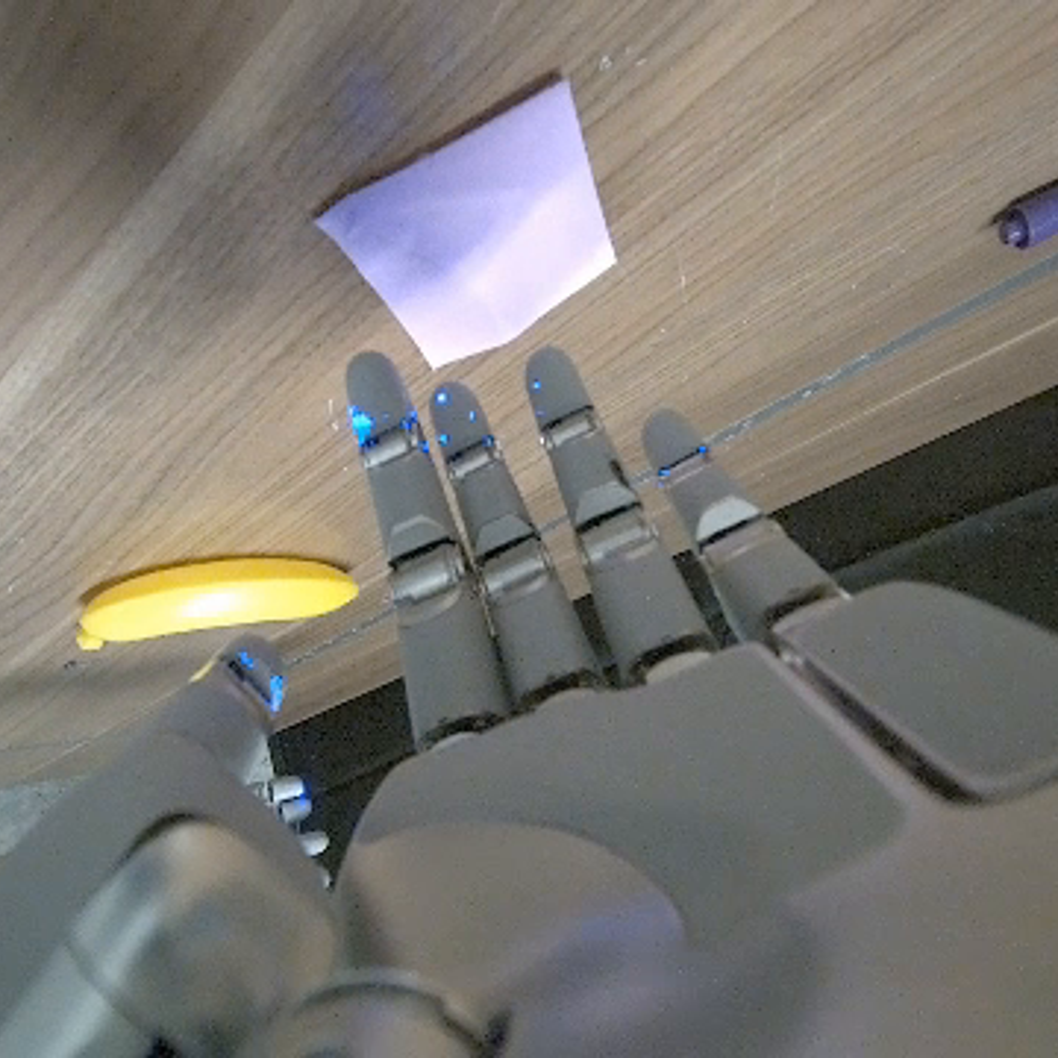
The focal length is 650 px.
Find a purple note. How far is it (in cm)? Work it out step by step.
Position in the image: (474, 227)
Endpoints: (381, 295), (593, 174)
Size in pixels = sqrt((593 - 381)^2 + (295 - 174)^2) = 244 px
True size: about 7.4 cm
Depth = focal length * true size / size in pixels = 650 * 7.4 / 244 = 19.7 cm
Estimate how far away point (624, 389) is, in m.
0.33
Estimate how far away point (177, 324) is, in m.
0.21
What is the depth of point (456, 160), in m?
0.18
